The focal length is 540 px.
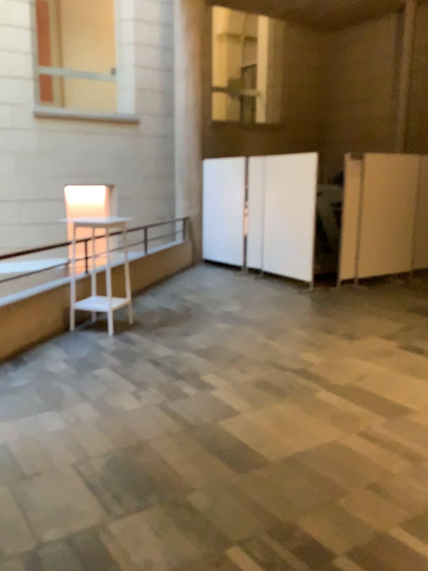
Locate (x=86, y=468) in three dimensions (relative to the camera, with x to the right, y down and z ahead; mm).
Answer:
(-702, 1013, 3000)

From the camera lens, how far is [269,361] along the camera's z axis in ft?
15.4

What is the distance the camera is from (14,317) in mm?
4745

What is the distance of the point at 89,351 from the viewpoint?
16.1 feet

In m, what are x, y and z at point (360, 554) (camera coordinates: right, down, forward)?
(0.63, 1.17, 2.38)

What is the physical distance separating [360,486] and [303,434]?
61 cm

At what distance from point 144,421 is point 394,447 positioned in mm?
1570

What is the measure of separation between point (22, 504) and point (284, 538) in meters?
1.28

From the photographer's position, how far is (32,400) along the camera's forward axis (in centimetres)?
386

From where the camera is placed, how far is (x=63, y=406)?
12.4 feet

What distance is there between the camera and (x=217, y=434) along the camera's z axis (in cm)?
342

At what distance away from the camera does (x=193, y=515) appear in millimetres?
2624

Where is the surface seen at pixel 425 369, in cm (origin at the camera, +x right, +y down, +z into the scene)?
(176, 70, 455)

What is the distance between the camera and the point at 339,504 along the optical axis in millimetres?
2724

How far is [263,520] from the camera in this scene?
2.59 meters

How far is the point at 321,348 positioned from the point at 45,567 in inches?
129
